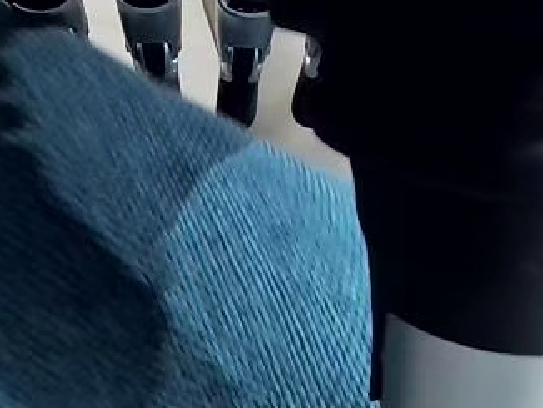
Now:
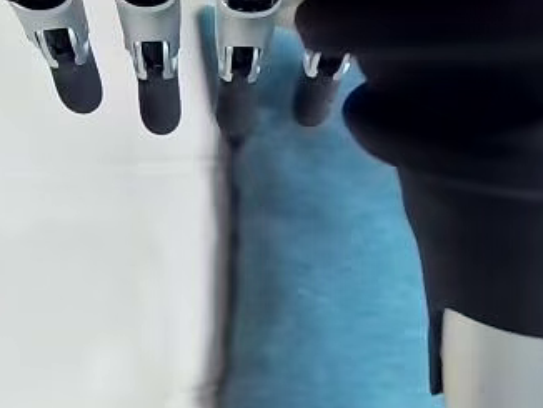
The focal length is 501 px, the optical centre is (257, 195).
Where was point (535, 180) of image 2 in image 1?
on the gripper
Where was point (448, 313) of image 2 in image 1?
on the gripper
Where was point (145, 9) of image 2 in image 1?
on the gripper
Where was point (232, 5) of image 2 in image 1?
on the gripper
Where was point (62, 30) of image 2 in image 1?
on the gripper
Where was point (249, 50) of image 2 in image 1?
on the gripper
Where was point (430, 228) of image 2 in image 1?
on the gripper
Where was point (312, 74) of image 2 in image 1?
on the gripper
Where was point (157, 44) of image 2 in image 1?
on the gripper
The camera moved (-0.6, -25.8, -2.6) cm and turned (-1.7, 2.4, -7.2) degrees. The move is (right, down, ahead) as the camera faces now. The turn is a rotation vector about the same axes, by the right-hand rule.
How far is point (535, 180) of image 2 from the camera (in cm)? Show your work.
In image 1: it moves with the camera, so can't triangulate
Depth by eye ≈ 6.3 cm
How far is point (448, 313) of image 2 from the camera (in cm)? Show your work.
In image 1: it moves with the camera, so can't triangulate
Depth by eye ≈ 9.2 cm
